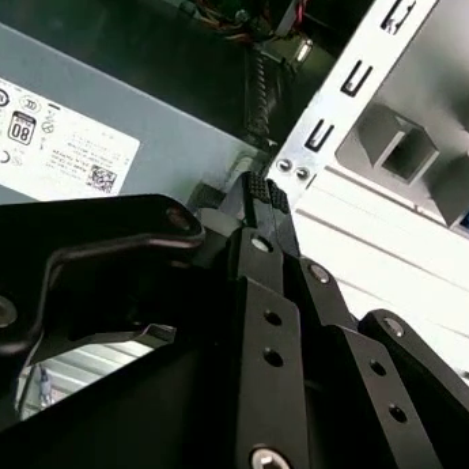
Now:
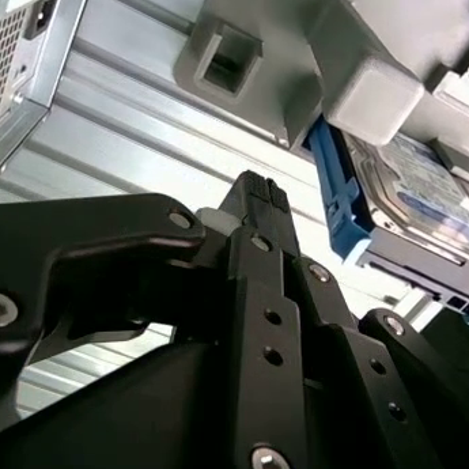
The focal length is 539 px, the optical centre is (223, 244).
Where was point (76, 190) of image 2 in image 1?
hidden
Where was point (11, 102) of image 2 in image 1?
hidden
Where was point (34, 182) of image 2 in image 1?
hidden
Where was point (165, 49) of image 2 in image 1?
hidden
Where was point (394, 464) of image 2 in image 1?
on the gripper
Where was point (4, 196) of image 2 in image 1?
hidden
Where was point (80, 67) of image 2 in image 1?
hidden
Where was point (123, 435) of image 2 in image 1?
on the gripper
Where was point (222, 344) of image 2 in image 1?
on the gripper
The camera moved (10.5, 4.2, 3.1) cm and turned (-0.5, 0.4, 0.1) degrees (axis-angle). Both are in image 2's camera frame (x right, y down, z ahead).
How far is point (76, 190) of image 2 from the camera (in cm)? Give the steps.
In image 1: hidden, so can't triangulate
Depth ≈ 39.1 cm
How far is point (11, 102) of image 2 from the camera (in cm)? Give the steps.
In image 1: hidden, so can't triangulate
Depth ≈ 30.8 cm
